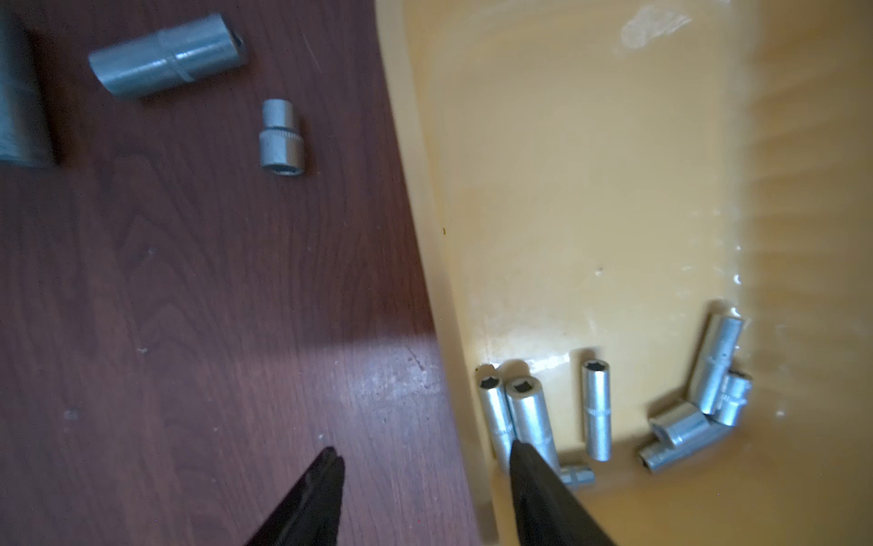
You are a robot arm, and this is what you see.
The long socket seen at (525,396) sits 14 cm from the camera.
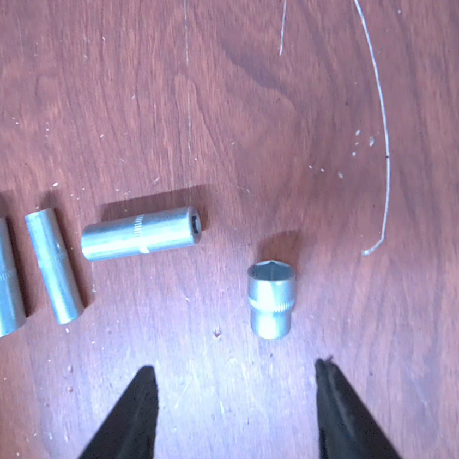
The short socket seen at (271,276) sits 13 cm from the camera.
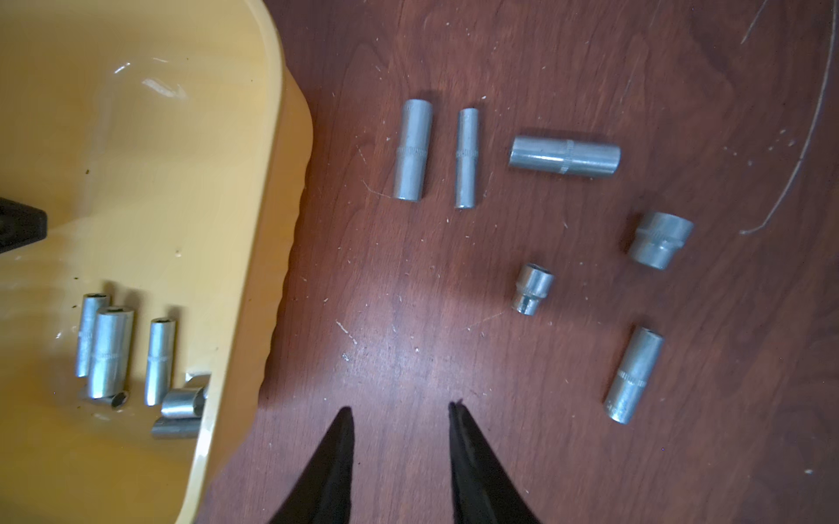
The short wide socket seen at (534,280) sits 14 cm from the camera.
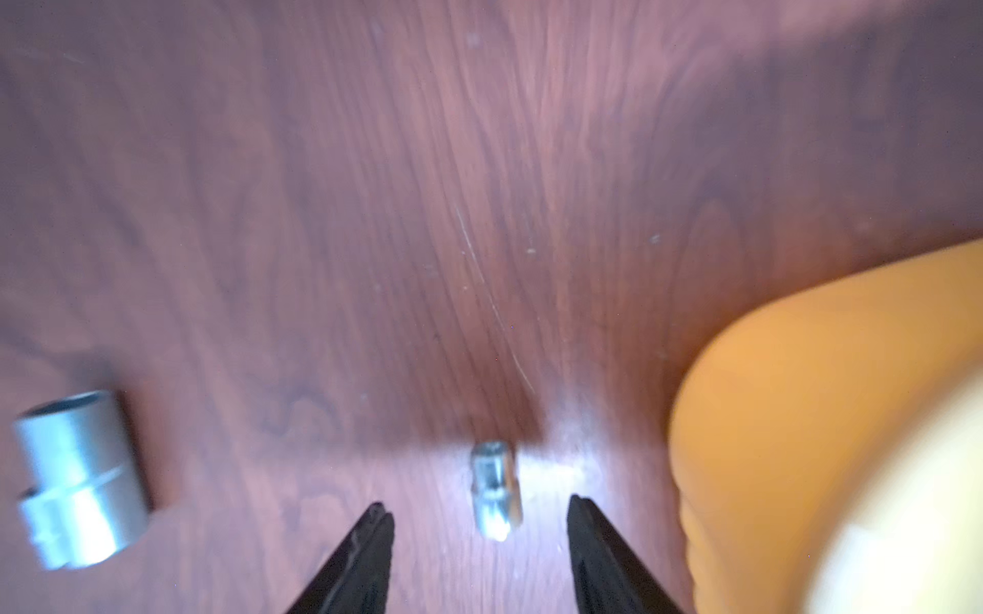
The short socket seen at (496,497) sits 11 cm from the camera.
